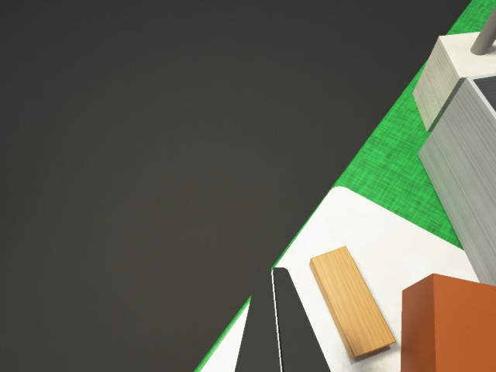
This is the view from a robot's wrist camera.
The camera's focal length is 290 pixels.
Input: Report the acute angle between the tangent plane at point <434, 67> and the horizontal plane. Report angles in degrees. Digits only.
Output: 90
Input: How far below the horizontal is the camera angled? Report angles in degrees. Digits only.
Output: 59
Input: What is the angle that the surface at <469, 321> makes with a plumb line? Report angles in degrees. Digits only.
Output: 90
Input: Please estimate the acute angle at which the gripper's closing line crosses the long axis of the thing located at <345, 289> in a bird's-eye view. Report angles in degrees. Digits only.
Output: 73
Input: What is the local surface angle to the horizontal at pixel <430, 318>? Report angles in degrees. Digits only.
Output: 90
